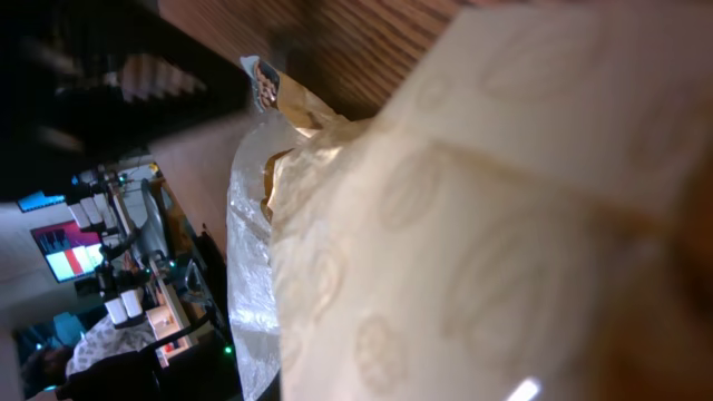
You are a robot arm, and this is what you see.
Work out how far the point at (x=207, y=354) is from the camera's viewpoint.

It's roughly 13.4 inches from the lens.

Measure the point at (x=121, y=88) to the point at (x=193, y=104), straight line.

My estimate is 0.8 inches.

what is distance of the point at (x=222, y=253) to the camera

The point at (x=222, y=253) sits about 15.7 inches away.

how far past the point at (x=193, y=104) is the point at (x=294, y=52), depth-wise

My estimate is 1.6 inches.

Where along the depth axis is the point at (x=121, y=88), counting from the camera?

Somewhere near 4.5 inches.

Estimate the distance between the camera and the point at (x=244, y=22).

The depth is 7.7 inches.

